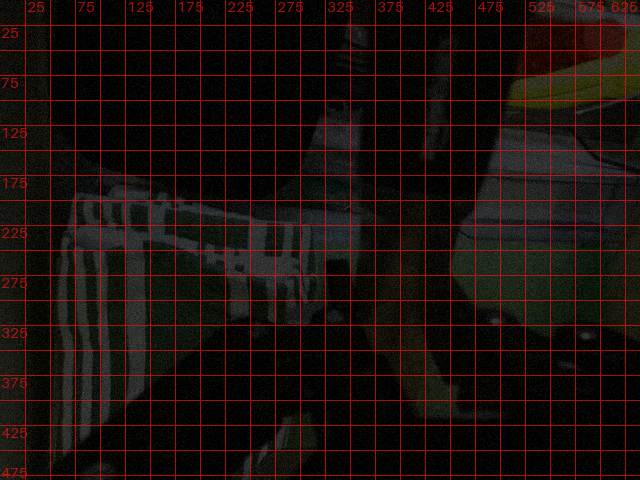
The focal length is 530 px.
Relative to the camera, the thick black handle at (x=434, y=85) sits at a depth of eleven centimetres.
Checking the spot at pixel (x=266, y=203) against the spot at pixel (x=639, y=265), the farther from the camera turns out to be the spot at pixel (x=639, y=265).
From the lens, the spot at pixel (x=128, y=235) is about thirty-two centimetres away.
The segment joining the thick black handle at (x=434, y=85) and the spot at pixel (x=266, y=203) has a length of thirty-two centimetres.
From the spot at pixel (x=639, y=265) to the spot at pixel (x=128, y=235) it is forty-four centimetres.
